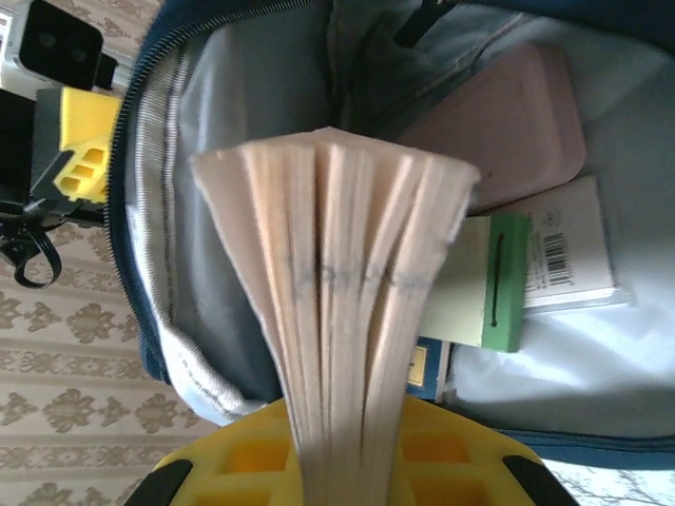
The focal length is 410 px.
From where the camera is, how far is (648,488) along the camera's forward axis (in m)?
0.233

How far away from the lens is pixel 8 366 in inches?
24.77

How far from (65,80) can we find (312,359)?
11.11 inches

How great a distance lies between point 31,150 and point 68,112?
51 mm

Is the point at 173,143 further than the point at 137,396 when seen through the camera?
No

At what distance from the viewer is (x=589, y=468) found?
258mm

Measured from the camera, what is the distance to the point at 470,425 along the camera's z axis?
7.1cm

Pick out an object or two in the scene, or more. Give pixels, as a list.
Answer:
- barcoded white card (570, 248)
- pink case (506, 117)
- green-edged notebook (495, 286)

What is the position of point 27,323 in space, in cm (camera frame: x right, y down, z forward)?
(-49.9, 11.2, 64.9)

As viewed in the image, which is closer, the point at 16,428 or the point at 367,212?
the point at 367,212

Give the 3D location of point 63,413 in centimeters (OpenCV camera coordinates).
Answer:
(-44.7, 26.0, 65.7)

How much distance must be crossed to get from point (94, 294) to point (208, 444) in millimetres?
752

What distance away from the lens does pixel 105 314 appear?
2.317 feet

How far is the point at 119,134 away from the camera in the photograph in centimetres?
11.9

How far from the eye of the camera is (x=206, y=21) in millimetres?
117

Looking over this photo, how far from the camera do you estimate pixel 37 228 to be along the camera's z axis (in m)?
0.257

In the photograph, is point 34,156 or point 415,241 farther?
point 34,156
